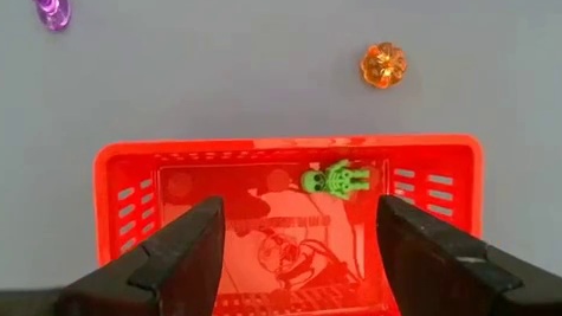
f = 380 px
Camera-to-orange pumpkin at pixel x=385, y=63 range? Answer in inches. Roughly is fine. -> ~8 in
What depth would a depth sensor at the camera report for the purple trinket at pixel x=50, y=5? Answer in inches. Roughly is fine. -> ~7 in
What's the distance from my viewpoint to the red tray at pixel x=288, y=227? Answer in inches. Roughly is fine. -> ~8 in
